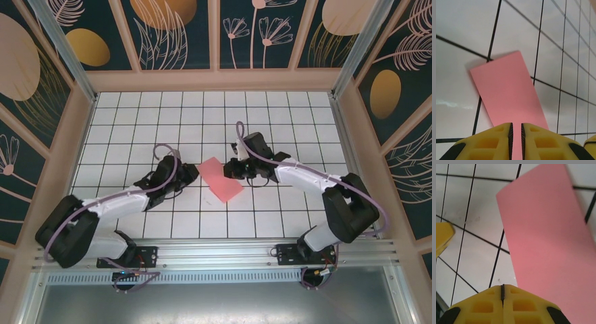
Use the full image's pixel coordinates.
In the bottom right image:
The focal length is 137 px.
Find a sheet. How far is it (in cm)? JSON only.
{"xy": [552, 237], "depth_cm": 16.1}
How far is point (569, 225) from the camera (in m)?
0.148
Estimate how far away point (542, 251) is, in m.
0.170
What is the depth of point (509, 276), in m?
0.206
